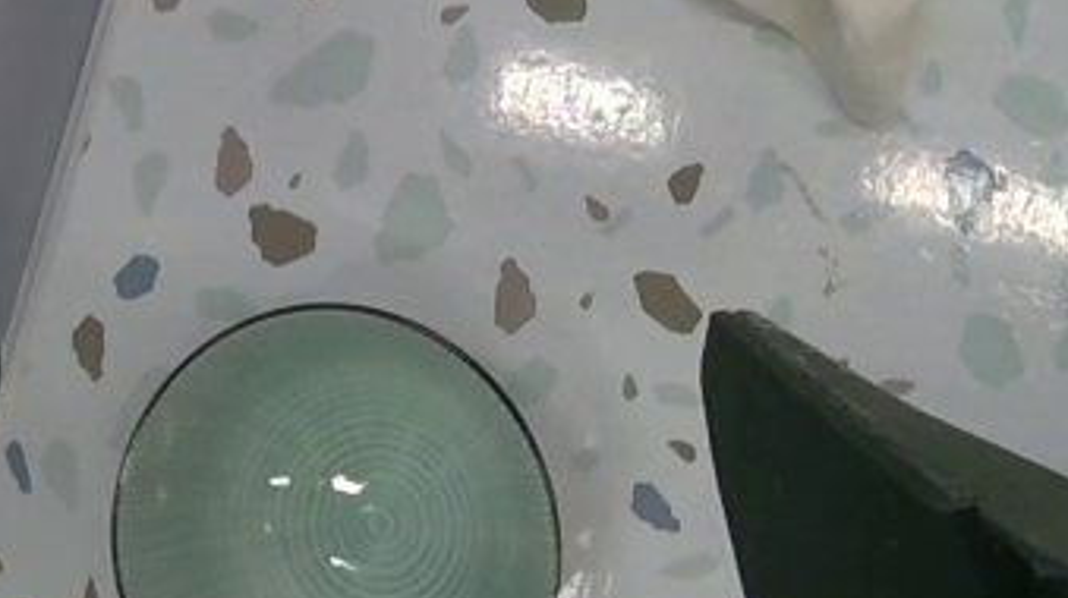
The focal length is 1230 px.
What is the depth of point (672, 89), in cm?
34.7
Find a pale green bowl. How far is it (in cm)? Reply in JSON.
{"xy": [335, 502], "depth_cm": 34.2}
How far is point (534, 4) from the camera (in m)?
0.359
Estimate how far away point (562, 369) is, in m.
0.345
